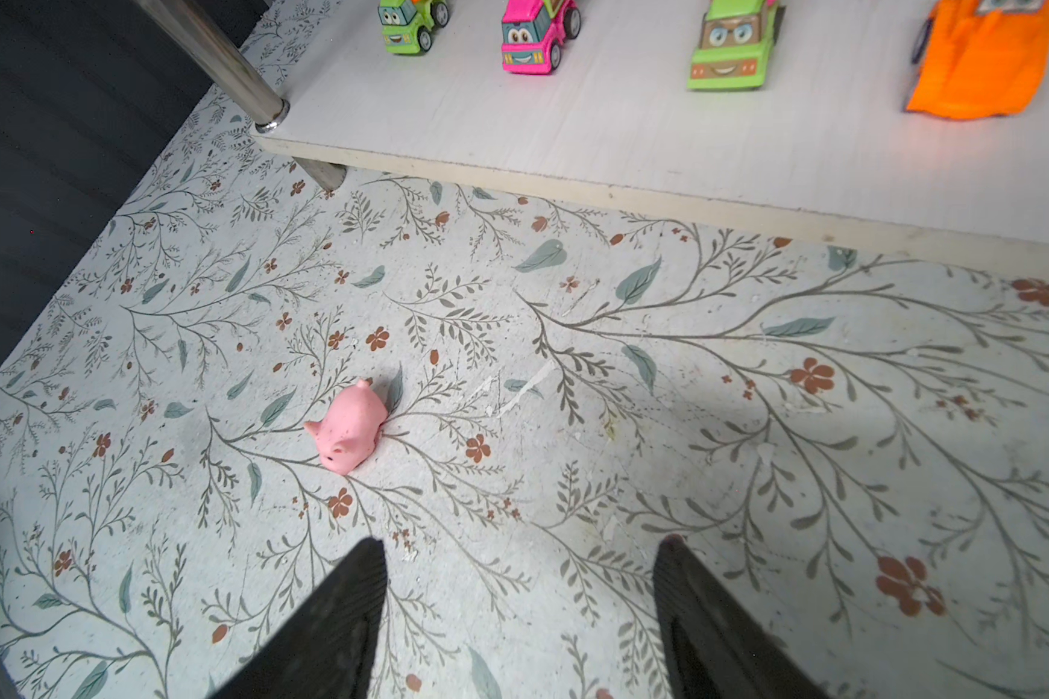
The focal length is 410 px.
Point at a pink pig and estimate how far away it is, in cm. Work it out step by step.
Position in the image: (346, 434)
Edges: (330, 406), (371, 454)
Size in pixels = √((371 - 330)² + (454 - 406)²) = 63 px
Physical size ≈ 3.4 cm
Depth = focal length × physical size / size in pixels = 410 × 3.4 / 63 = 22.1 cm
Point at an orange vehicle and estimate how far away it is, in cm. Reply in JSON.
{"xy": [985, 37], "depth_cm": 12.2}
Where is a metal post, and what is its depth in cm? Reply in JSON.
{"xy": [213, 59], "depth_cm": 26.1}
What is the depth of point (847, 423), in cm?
16.9
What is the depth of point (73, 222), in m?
0.506
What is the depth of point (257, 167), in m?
0.413
